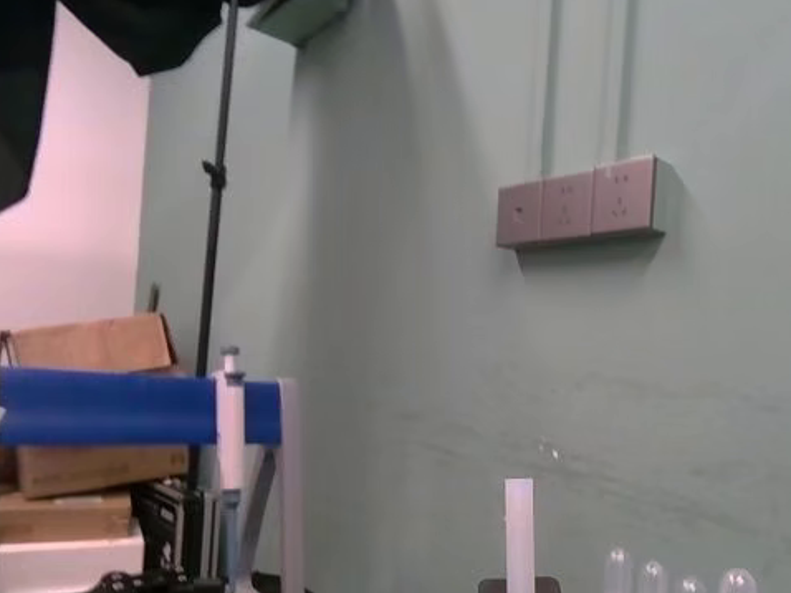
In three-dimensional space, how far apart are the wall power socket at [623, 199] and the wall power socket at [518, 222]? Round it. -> ~7 inches.
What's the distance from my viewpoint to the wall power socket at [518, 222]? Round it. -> ~37 inches.
